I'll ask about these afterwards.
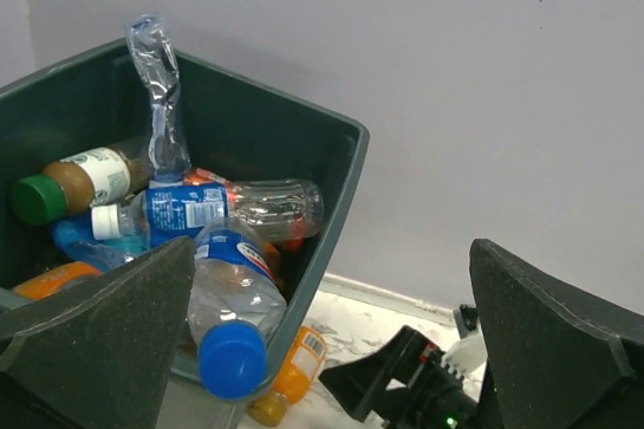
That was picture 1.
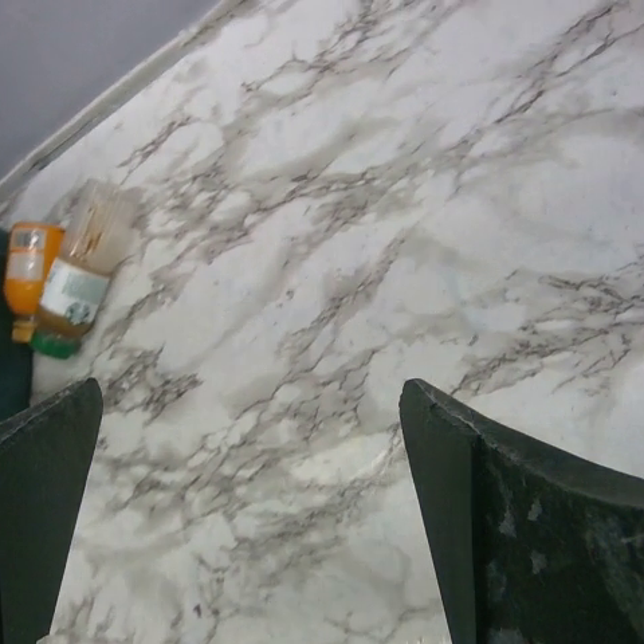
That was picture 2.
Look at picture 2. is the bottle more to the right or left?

left

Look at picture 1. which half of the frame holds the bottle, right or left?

left

